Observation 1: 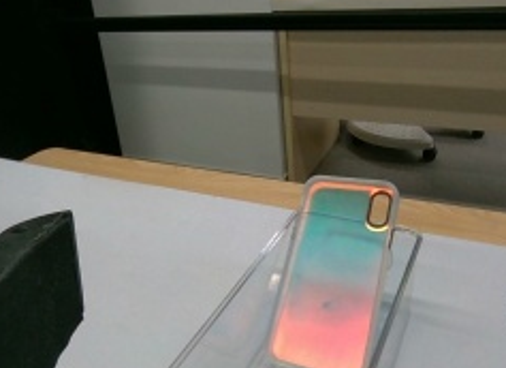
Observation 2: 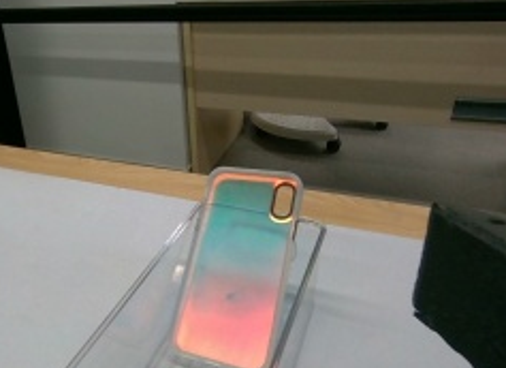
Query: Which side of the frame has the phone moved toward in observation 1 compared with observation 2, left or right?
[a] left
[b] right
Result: [b]
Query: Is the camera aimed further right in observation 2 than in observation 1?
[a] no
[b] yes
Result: [b]
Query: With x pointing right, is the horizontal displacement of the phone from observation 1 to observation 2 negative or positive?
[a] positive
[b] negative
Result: [b]
